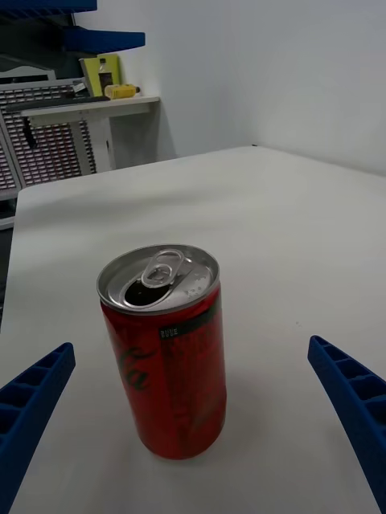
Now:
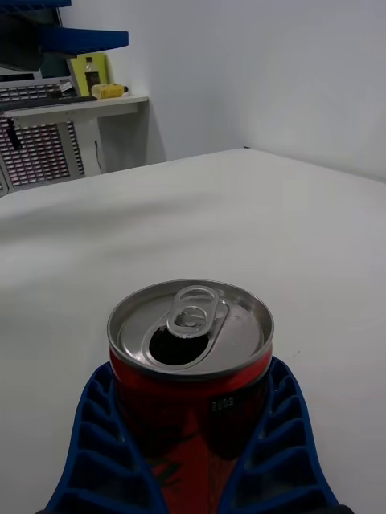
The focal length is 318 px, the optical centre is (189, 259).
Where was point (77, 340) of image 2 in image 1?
[96, 311]
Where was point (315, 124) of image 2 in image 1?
[322, 122]
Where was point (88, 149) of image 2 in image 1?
[100, 148]
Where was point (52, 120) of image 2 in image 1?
[66, 119]
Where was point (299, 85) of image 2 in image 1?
[306, 84]
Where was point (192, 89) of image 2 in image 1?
[203, 89]
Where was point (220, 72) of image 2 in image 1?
[230, 72]
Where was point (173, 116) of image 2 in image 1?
[183, 116]
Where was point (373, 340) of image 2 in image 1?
[366, 313]
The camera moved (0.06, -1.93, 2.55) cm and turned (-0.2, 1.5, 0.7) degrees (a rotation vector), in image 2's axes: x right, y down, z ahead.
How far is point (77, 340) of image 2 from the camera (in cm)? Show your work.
In image 1: (96, 311)
Lens distortion: small
With the camera's turn undone = (96, 311) rotated by (0.2, -1.5, -0.7) degrees = (88, 311)
Disparity in y = 311 − 340 = -29 px
Pixels from centre = 311 − 259 = 52 px
Depth = (focal length × move down − pixels from centre × move ahead) ÷ disparity = (318 × (-1.93) − 52 × 2.55) ÷ (-29) = (-613.74 − 132.6) ÷ (-29) = -746.34 ÷ (-29) = 25.7 cm
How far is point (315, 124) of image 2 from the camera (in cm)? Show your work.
In image 1: (322, 122)
Lens distortion: small
With the camera's turn undone = (322, 122) rotated by (0.2, -1.5, -0.7) degrees = (311, 121)
Disparity in x = 311 − 315 = -4 px, too small to triangulate
Depth ≈ 63.6 cm
